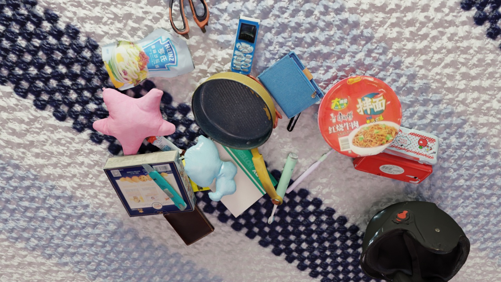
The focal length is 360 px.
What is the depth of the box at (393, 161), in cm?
93.2
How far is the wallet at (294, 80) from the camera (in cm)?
85.0
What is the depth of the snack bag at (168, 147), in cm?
91.0
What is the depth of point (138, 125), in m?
0.807
